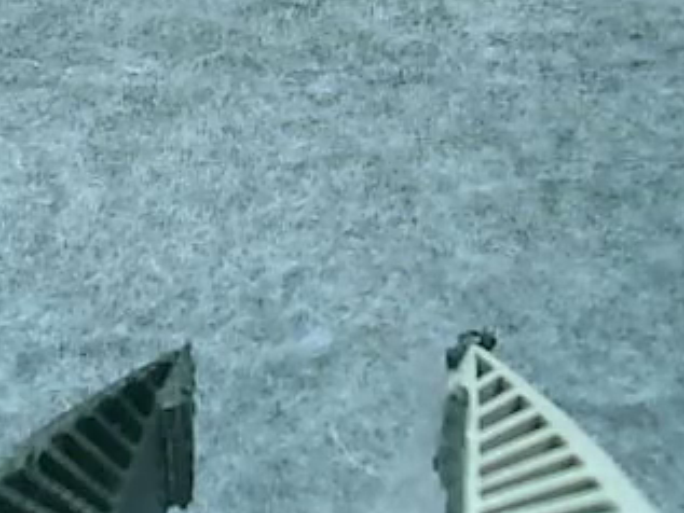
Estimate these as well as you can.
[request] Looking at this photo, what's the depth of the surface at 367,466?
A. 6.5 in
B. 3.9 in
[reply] A
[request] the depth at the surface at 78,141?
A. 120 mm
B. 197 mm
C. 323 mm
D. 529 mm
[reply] B
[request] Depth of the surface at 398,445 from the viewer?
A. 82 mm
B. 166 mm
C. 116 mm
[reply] B
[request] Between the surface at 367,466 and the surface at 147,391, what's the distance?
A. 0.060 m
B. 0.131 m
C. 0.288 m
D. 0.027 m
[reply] A
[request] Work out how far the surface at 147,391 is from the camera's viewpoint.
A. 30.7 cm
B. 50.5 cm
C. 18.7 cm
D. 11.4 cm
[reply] D
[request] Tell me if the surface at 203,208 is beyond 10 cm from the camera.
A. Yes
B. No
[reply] A
